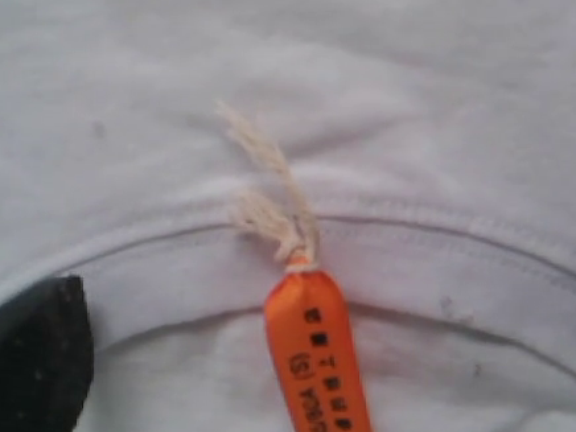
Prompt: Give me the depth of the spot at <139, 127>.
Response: roughly 125 mm

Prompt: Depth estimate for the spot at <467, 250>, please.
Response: roughly 123 mm

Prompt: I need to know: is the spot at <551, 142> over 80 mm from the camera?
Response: yes

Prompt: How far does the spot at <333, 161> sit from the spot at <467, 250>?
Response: roughly 31 mm

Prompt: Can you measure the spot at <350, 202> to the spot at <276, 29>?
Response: roughly 35 mm

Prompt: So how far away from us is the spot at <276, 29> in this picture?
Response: roughly 116 mm

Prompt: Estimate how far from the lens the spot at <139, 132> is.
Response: roughly 126 mm

